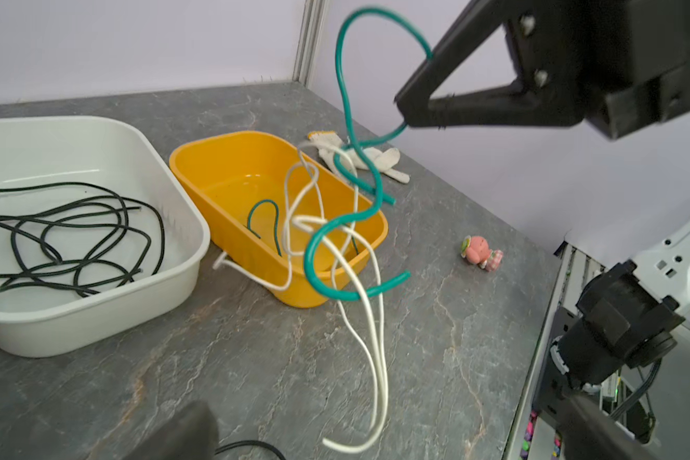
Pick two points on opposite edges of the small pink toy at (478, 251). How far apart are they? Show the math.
True size ≈ 6.2 cm
Endpoints: (462, 243), (500, 262)
Apparent size = √((500 - 462)² + (262 - 243)²) = 42 px
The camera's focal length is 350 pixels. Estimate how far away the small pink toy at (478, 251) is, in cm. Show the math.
Distance from the camera = focal length · true size / apparent size = 350 · 6.2 / 42 = 51.7 cm
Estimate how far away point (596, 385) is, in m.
0.418
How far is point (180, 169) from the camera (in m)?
0.402
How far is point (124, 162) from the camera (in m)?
0.411
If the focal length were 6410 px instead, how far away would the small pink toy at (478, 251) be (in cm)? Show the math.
Distance from the camera = focal length · true size / apparent size = 6410 · 6.2 / 42 = 946.2 cm
